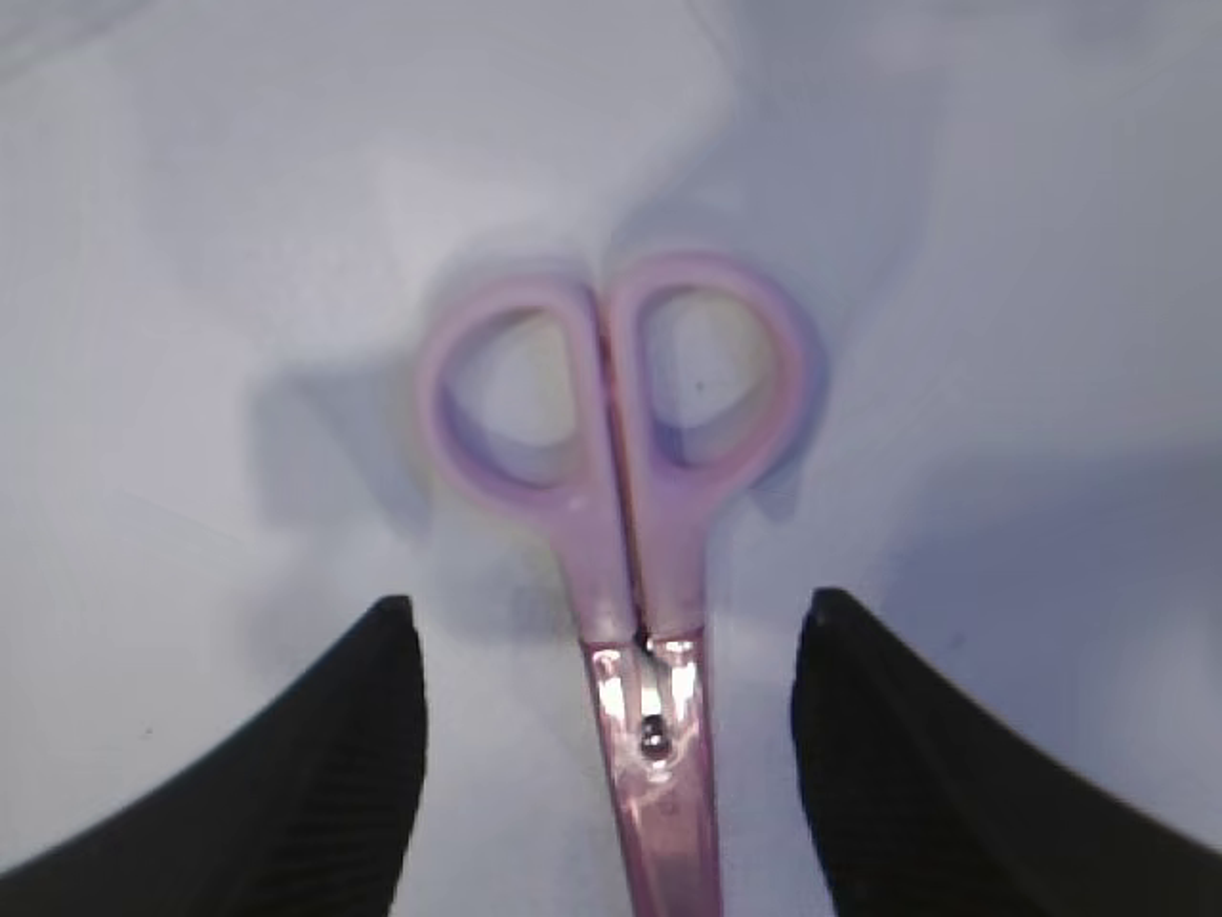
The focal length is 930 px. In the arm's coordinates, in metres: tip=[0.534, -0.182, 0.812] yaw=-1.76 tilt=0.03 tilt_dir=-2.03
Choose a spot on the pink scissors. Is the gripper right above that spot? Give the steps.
Pink scissors: at (625, 520)
Where the gripper would land: (600, 557)
Gap right in the image ≈ 0.003 m
Gap up in the image ≈ 0.004 m
Image right, in the arm's axes = (cos(yaw), sin(yaw)) = (cos(-1.76), sin(-1.76)) = (-0.188, -0.982)
Image up, in the arm's axes = (-sin(yaw), cos(yaw)) = (0.982, -0.188)
Move = gap right × image right + gap up × image up = 0.003 × (-0.188, -0.982) + 0.004 × (0.982, -0.188) = (0.003, -0.004) m
Target = tip + move = (0.534, -0.182) + (0.003, -0.004) = (0.537, -0.186) m
Distance to move = √(0.003² + (-0.004)²) = 0.005 m
Lined up (within 0.02 m)? 0.005 < 0.02, so yes
